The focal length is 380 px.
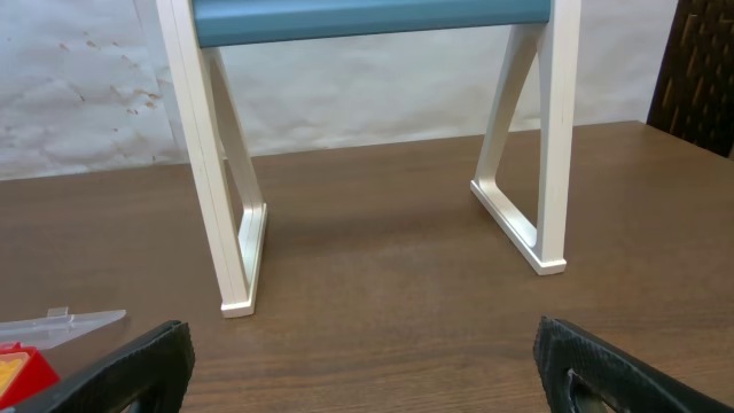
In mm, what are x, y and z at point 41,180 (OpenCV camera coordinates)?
(-503, -44, 581)

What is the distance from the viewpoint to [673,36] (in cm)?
61.9

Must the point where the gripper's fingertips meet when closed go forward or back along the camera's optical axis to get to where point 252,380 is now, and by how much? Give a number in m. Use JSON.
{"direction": "forward", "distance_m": 0.178}

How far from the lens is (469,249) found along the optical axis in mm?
390

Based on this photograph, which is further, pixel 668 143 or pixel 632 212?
pixel 668 143

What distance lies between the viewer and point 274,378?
0.277 m

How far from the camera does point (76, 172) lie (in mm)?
597

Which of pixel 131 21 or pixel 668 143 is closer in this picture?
pixel 131 21

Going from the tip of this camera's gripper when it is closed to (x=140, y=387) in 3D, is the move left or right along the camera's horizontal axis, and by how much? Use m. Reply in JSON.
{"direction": "left", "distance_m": 0.047}

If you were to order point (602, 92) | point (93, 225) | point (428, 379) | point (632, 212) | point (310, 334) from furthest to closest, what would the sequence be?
point (602, 92)
point (93, 225)
point (632, 212)
point (310, 334)
point (428, 379)

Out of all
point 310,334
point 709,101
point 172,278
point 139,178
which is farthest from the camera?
point 709,101

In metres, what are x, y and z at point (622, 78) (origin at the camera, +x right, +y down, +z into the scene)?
(0.442, -0.224, 0.641)

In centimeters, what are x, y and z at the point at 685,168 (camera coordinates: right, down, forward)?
(43.9, -5.6, 51.1)

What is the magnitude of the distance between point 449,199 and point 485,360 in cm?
23.4

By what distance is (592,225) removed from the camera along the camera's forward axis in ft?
1.355

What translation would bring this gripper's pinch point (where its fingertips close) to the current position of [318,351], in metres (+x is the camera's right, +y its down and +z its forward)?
(-0.037, 0.082, 0.196)

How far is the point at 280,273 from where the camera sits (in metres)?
0.375

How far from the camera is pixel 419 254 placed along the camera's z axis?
1.278 ft

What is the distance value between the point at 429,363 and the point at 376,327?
0.171 feet

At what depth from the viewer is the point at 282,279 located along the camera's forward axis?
369mm

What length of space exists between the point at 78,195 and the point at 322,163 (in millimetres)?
353

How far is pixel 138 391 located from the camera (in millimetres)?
76

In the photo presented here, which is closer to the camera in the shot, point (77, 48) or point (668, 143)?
point (77, 48)

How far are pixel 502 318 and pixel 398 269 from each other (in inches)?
4.15

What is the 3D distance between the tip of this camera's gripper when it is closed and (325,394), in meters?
0.195

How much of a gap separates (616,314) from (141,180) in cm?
61.5

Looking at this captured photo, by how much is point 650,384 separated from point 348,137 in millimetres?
590
